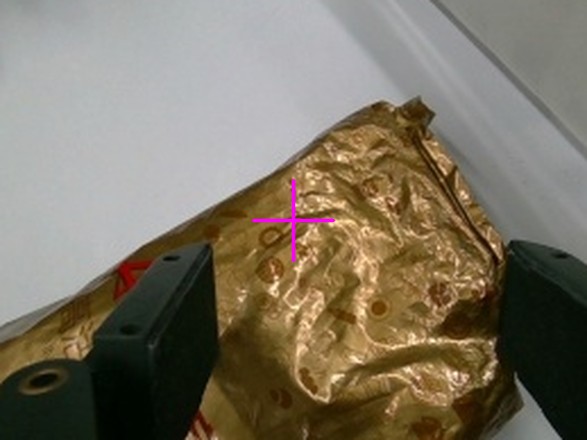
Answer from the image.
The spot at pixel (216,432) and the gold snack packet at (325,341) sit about 29 mm from each other.
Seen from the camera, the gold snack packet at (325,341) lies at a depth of 101 mm.
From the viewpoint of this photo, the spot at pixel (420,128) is 122 mm away.
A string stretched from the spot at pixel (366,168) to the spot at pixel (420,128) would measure 18 mm.
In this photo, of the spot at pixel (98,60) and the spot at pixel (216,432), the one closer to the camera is the spot at pixel (216,432).
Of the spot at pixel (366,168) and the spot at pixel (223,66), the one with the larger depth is the spot at pixel (223,66).
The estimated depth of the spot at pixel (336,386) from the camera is 96 mm.
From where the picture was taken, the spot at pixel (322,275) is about 108 mm away.
